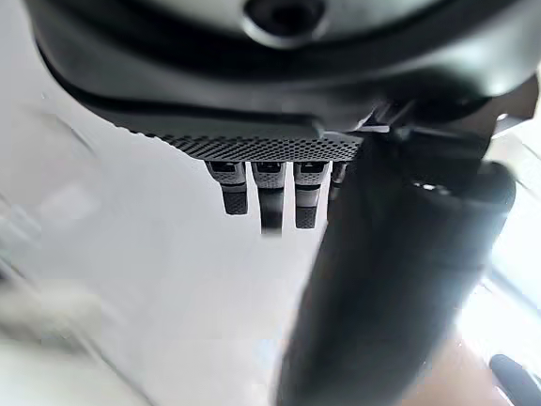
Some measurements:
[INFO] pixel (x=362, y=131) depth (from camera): 6 cm
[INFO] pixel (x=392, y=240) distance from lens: 6 cm
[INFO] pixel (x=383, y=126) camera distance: 6 cm
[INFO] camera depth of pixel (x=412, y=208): 6 cm
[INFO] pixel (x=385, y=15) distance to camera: 5 cm
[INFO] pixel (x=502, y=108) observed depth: 5 cm
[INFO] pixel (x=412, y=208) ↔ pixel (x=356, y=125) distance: 2 cm
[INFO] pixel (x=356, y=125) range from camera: 6 cm
